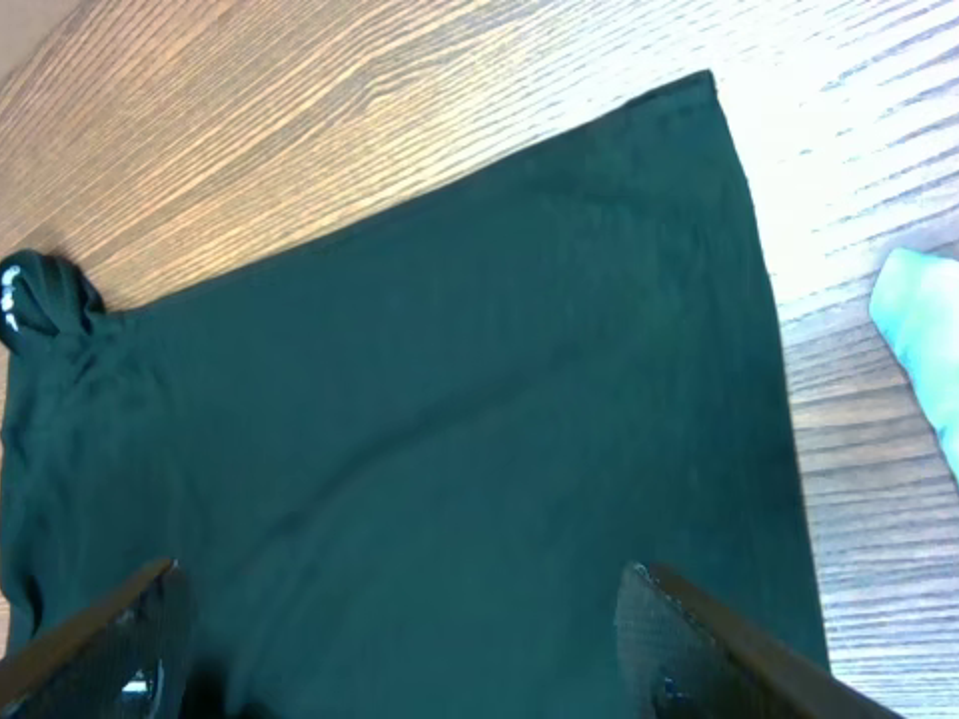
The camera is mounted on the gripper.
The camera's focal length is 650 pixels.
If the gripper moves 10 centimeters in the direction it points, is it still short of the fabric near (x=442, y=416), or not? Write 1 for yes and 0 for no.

1

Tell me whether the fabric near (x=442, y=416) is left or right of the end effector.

Right

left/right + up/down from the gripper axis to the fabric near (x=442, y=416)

Right 1.9 centimeters, down 9.9 centimeters

